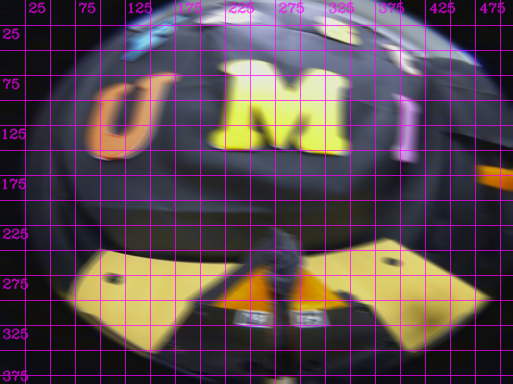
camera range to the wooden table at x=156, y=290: 29.7 cm
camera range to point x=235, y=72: 34.2 cm
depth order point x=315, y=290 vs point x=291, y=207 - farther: Point x=291, y=207
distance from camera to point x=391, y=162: 42.3 cm
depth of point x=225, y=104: 36.5 cm
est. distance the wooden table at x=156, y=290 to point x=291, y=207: 43.4 cm
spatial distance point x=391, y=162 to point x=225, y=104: 53.5 cm
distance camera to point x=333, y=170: 41.8 cm
